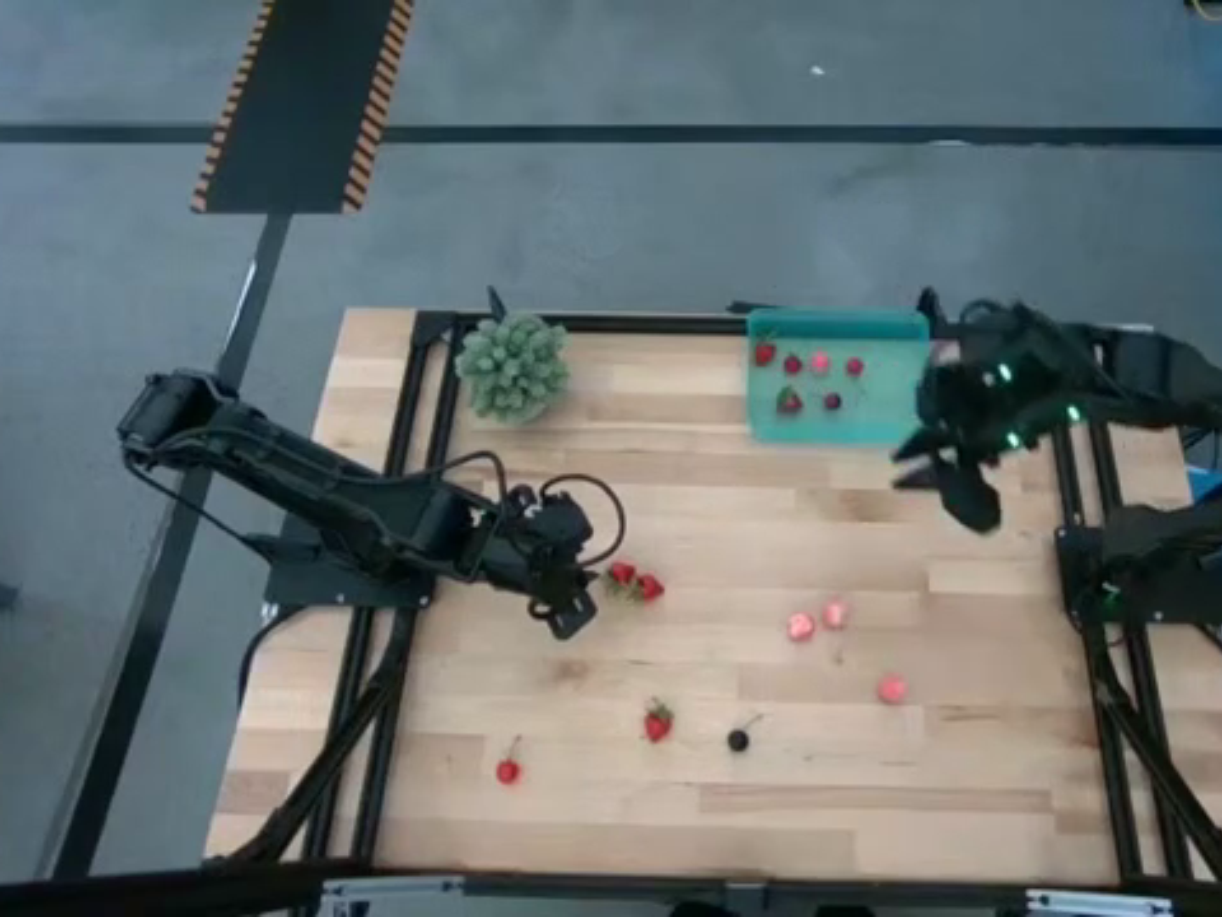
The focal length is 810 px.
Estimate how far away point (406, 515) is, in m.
0.74
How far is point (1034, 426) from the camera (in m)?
0.72
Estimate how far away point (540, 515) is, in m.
0.87
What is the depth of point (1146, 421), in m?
0.66
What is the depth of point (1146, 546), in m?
0.89
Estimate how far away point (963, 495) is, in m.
0.71
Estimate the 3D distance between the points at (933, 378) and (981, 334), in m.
0.06
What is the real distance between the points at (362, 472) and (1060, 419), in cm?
62.3
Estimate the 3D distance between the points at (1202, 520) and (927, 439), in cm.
30.4
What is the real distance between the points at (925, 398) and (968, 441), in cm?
5.9
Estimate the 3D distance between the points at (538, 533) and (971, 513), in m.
0.44
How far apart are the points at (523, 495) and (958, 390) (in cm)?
49.2
